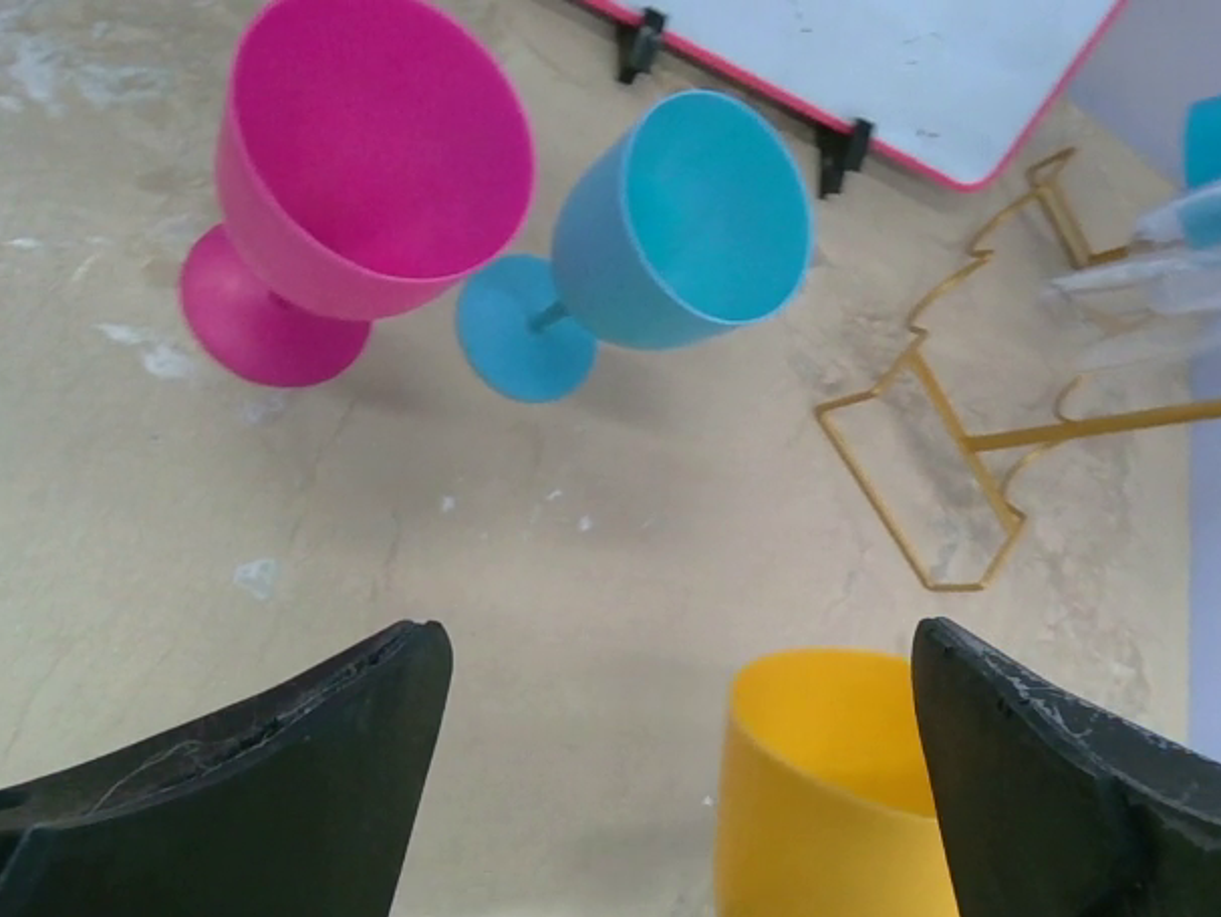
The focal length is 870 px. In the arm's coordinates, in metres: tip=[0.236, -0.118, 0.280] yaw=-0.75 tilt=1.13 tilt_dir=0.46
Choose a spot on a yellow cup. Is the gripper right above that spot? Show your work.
Yellow cup: at (831, 857)
Where the gripper would land: (315, 640)
Error right in the picture ≈ 0.050 m
Error up in the picture ≈ -0.045 m
Picture right, in the arm's axes = (cos(yaw), sin(yaw)) = (cos(-0.75), sin(-0.75)) = (0.732, -0.682)
Picture up, in the arm's axes = (-sin(yaw), cos(yaw)) = (0.682, 0.732)
Move = error right × picture right + error up × picture up = 0.050 × (0.732, -0.682) + (-0.045) × (0.682, 0.732) = (0.006, -0.067) m
Goal = tip + move = (0.236, -0.118) + (0.006, -0.067) = (0.242, -0.185) m
Length of the move = √(0.006² + (-0.067)²) = 0.067 m
Lined up (within 0.02 m)? 0.067 ≥ 0.02, so no
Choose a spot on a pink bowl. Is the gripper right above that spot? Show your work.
Pink bowl: at (373, 146)
Where the gripper would land: (315, 640)
Error right in the picture ≈ -0.020 m, after correcting for the viewing angle (in raw pixels, the point is right of the landing spot)
Error up in the picture ≈ 0.164 m
Picture right, in the arm's axes = (cos(yaw), sin(yaw)) = (cos(-0.75), sin(-0.75)) = (0.732, -0.682)
Picture up, in the arm's axes = (-sin(yaw), cos(yaw)) = (0.682, 0.732)
Move = error right × picture right + error up × picture up = -0.020 × (0.732, -0.682) + 0.164 × (0.682, 0.732) = (0.097, 0.134) m
Goal = tip + move = (0.236, -0.118) + (0.097, 0.134) = (0.333, 0.016) m
Length of the move = √(0.097² + 0.134²) = 0.165 m
Lined up (within 0.02 m)? 0.165 ≥ 0.02, so no
